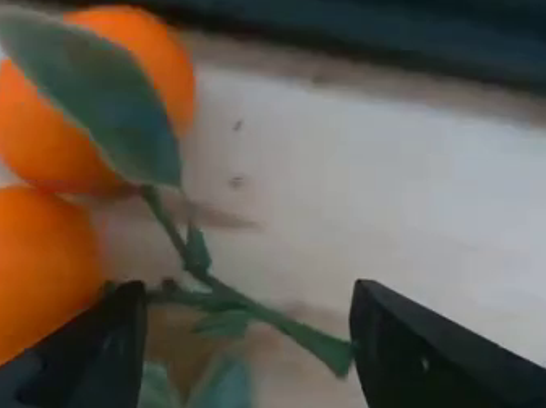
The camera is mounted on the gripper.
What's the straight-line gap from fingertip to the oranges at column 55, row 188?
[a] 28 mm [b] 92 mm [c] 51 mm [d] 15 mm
c

